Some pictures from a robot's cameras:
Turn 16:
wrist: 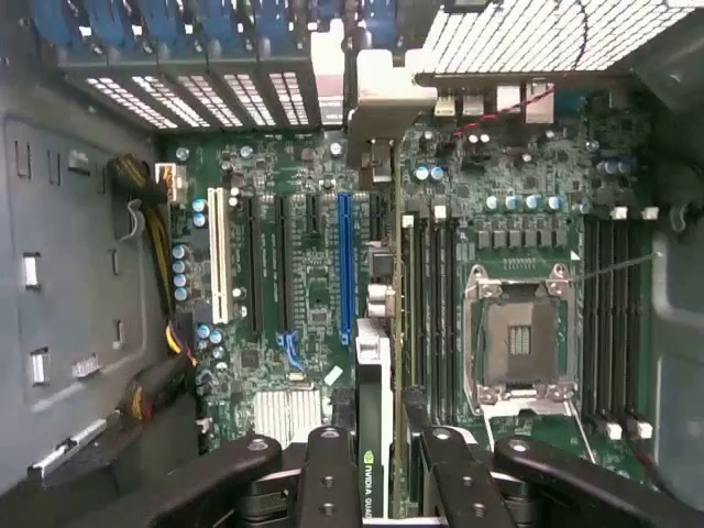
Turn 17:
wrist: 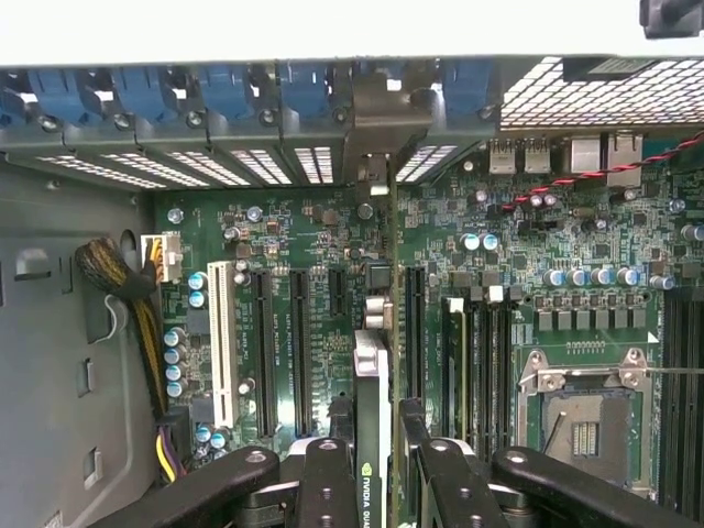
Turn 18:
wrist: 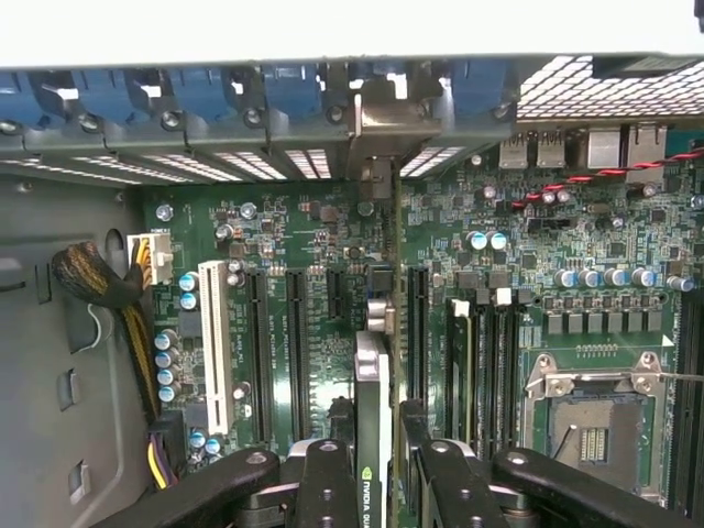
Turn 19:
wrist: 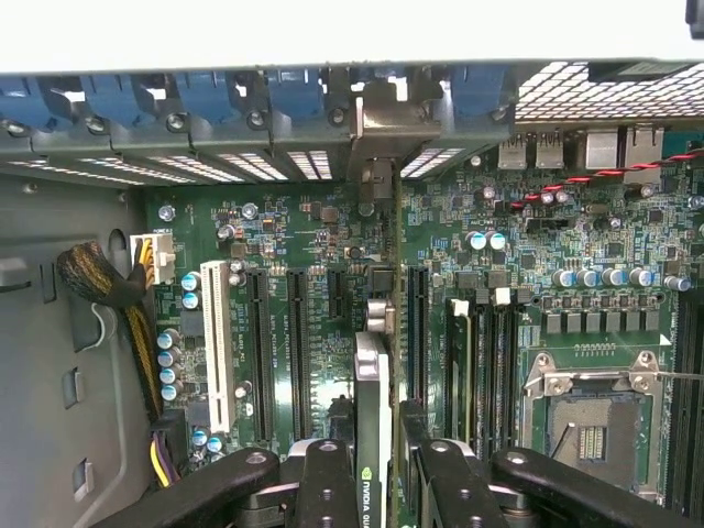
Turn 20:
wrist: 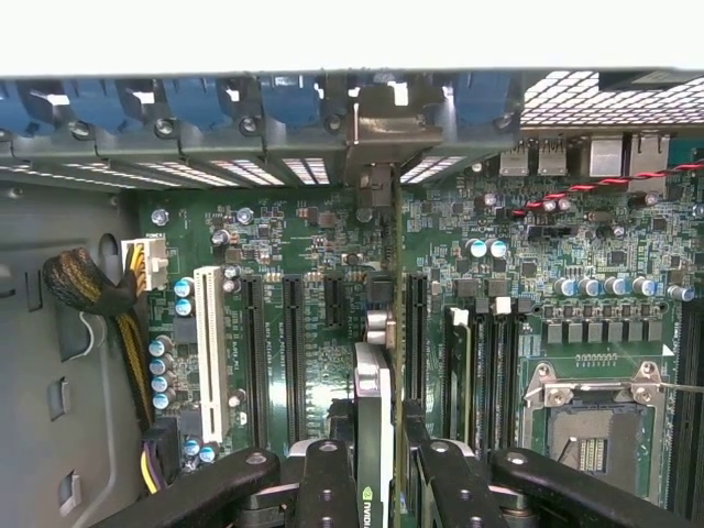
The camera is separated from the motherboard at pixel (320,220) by 215 mm.
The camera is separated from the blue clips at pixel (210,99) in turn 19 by 98 mm.
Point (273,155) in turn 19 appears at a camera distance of 131 mm.
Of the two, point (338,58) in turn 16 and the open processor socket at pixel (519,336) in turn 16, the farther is the open processor socket at pixel (519,336) in turn 16.
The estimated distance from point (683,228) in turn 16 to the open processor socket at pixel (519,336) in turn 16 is 120 mm.
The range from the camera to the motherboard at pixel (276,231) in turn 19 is 221 mm.
